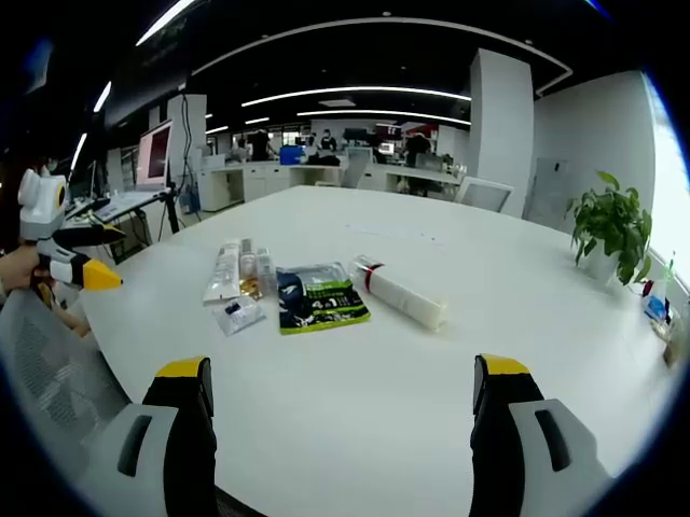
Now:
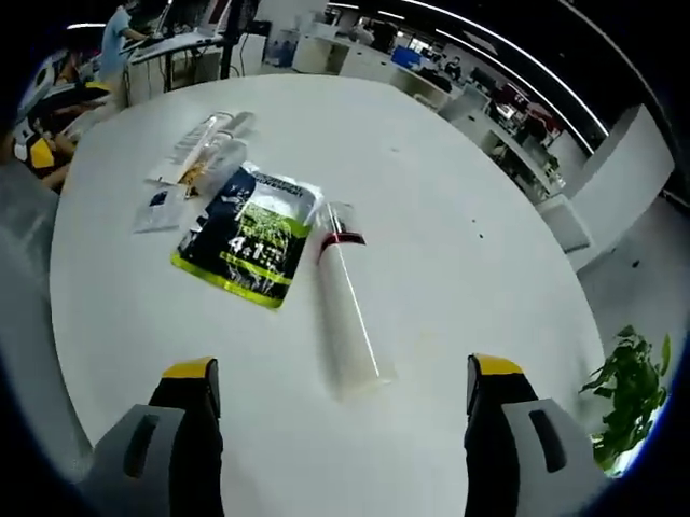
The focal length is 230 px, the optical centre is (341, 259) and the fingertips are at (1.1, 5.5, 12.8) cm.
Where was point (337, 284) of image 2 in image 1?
[391, 286]
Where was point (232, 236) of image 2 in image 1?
[310, 303]
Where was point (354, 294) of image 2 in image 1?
[402, 286]
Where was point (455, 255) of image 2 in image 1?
[430, 256]
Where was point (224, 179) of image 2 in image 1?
[276, 279]
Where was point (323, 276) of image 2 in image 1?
[378, 292]
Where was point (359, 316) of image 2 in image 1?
[412, 290]
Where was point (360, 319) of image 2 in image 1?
[413, 291]
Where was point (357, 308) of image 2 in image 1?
[408, 288]
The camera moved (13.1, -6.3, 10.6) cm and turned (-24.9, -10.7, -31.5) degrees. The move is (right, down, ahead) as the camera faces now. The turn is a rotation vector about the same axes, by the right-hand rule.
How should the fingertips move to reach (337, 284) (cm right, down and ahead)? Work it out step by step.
In image 1: (391, 286)
Lens distortion: small
Without the rotation = (391, 286) rotated by (24.9, 10.7, 31.5) degrees = (443, 224)
Disparity in x = 443 − 337 = 106 px
Pixels from centre = 443 − 341 = 102 px
Depth = (focal length × move right − pixels from centre × move ahead) / disparity = (230 × 13.1 − 102 × 10.6) / 106 = (3013 − 1081.2) / 106 = 1931.8 / 106 = 18.2 cm
Right of the camera = (x − centre x) × depth / focal length = (337 − 341) × 18.2 / 230 = -0.3 cm
Down from the camera = (y − centre y) × depth / focal length = (284 − 259) × 18.2 / 230 = 2.0 cm
Offset = (right, down, depth) − fingertips = (-0.3, 2.0, 18.2) − (1.1, 5.5, 12.8) = (-1.4, -3.5, 5.4) cm
Would the fingertips close on that exact spot? no
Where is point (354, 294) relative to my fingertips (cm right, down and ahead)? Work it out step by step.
In image 1: (402, 286)
Lens distortion: small
Without the rotation = (402, 286) rotated by (24.9, 10.7, 31.5) degrees = (453, 231)
Disparity in x = 453 − 354 = 99 px
Pixels from centre = 453 − 341 = 112 px
Depth = (focal length × move right − pixels from centre × move ahead) / disparity = (230 × 13.1 − 112 × 10.6) / 99 = (3013 − 1187.2) / 99 = 1825.8 / 99 = 18.4 cm
Right of the camera = (x − centre x) × depth / focal length = (354 − 341) × 18.4 / 230 = 1.0 cm
Down from the camera = (y − centre y) × depth / focal length = (294 − 259) × 18.4 / 230 = 2.8 cm
Offset = (right, down, depth) − fingertips = (1.0, 2.8, 18.4) − (1.1, 5.5, 12.8) = (-0.1, -2.7, 5.6) cm
Would the fingertips close on that exact spot? no
